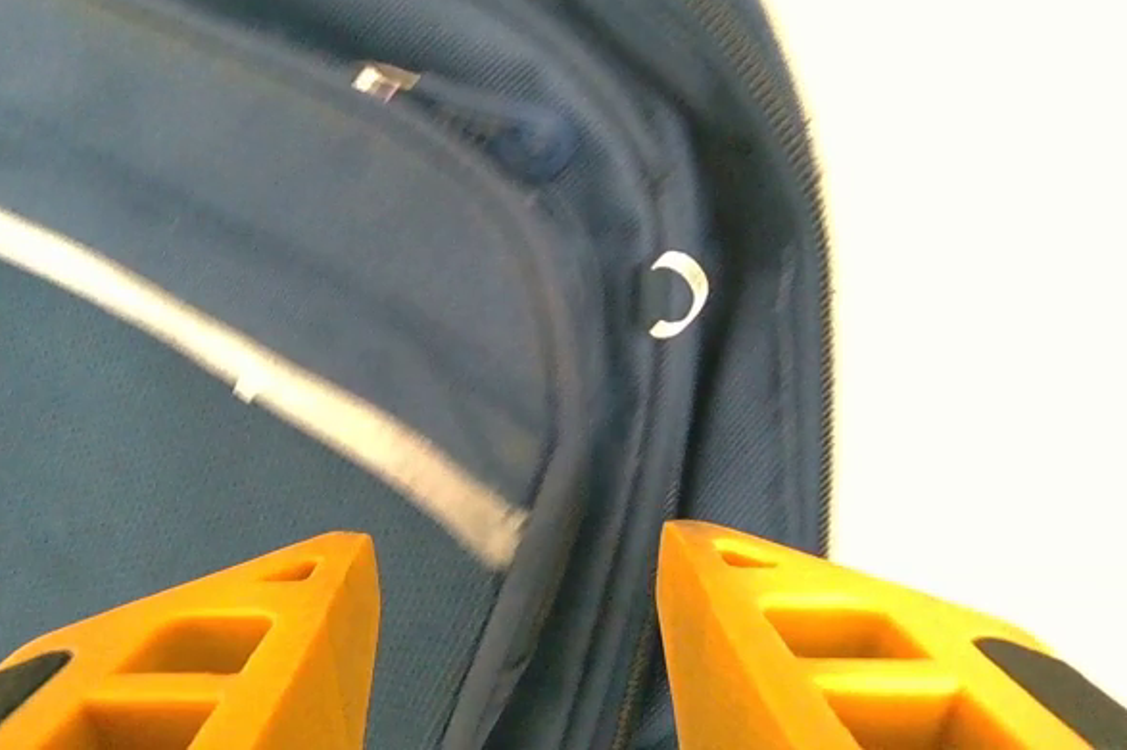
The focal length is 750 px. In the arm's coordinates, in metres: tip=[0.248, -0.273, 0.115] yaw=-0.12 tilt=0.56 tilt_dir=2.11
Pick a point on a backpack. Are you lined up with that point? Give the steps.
Backpack: pixel (361, 183)
Spot straight below the gripper: (589, 478)
Gap right in the image ≈ -0.042 m
Gap up in the image ≈ 0.052 m
Image right, in the arm's axes = (cos(yaw), sin(yaw)) = (cos(-0.12), sin(-0.12)) = (0.993, -0.120)
Image up, in the arm's axes = (-sin(yaw), cos(yaw)) = (0.120, 0.993)
Move = gap right * image right + gap up * image up = -0.042 * (0.993, -0.120) + 0.052 * (0.120, 0.993) = (-0.035, 0.057) m
Target = tip + move = (0.248, -0.273) + (-0.035, 0.057) = (0.213, -0.216) m
Length of the move = sqrt((-0.035)^2 + 0.057^2) = 0.067 m
Lined up (within 0.02 m)? 0.067 >= 0.02, so no
